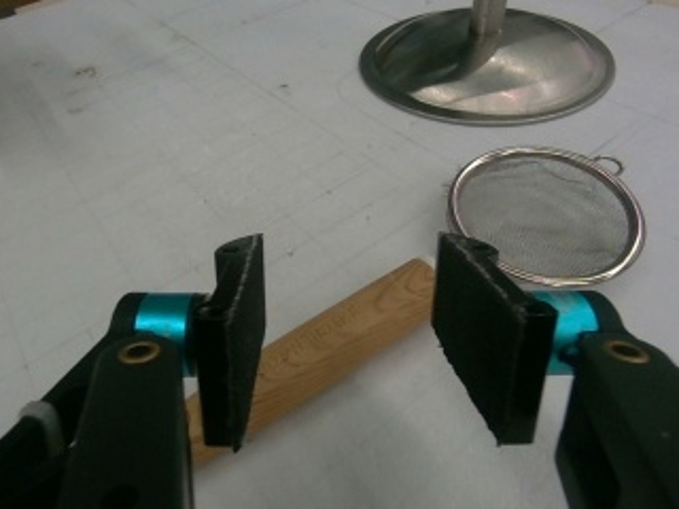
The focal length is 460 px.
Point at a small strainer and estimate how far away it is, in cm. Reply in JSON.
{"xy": [540, 202], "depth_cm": 19.8}
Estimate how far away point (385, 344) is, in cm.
14.9
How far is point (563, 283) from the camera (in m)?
0.17
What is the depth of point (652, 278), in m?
0.17
